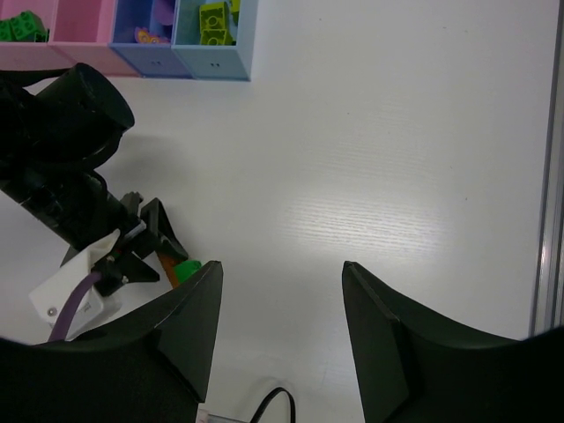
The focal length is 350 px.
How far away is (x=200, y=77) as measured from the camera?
444 mm

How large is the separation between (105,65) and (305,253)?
345 millimetres

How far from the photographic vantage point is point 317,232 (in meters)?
0.41

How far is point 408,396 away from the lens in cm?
7.0

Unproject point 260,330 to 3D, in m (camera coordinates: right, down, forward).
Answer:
(-0.033, 0.136, 0.410)

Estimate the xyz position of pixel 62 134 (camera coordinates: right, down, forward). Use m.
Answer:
(-0.164, -0.059, 0.248)

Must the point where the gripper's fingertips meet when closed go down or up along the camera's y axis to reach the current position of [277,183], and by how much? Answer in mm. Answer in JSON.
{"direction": "up", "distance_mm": 61}

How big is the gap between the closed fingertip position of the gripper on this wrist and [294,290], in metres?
0.27

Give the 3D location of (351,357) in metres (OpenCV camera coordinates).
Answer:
(0.072, 0.162, 0.396)

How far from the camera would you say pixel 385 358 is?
0.09m

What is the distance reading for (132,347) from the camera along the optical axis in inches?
2.38

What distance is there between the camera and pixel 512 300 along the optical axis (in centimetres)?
38.3

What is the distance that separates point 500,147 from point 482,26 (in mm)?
150

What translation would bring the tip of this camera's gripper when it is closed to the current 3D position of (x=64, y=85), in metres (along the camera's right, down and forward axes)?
(-0.154, -0.112, 0.091)

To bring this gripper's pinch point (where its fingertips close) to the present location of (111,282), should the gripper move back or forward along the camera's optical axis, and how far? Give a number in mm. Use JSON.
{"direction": "forward", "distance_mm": 99}

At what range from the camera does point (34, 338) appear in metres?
0.44

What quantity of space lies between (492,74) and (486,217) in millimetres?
171

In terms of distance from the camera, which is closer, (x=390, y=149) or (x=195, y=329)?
(x=195, y=329)

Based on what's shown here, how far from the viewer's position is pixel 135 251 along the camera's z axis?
0.29 metres

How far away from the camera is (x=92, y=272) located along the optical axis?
23.7cm

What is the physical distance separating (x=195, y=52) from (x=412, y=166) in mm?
278

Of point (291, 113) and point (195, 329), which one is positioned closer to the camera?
point (195, 329)

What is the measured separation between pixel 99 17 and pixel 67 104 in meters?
0.31

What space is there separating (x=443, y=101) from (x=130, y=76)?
15.76 inches

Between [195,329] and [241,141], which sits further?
[241,141]
